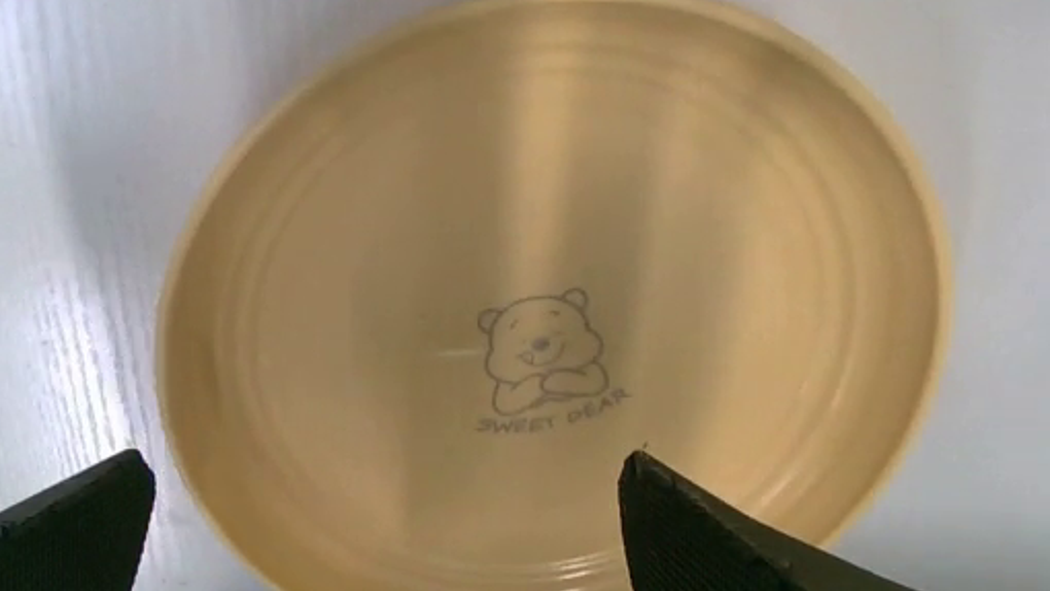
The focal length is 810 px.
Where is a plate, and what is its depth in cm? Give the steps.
Pixel: (579, 225)
Edges: (209, 513), (893, 125)
Apparent size = sqrt((893 - 209)^2 + (513 - 125)^2) = 786 px
Actual size ≈ 19.3 cm
Distance from the camera = focal length * actual size / apparent size = 810 * 19.3 / 786 = 19.9 cm
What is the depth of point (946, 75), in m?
0.19
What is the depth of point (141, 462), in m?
0.14
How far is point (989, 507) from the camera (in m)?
0.26
